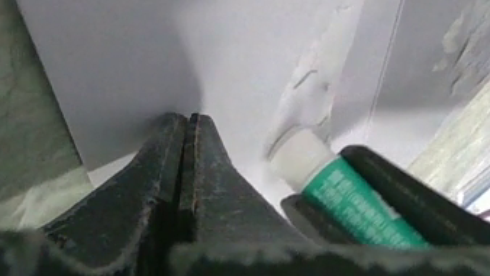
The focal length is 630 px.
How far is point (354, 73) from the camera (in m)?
0.21
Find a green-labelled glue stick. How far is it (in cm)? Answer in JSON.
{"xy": [315, 170], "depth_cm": 19.6}
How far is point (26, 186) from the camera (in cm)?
13.0
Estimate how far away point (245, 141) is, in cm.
18.5
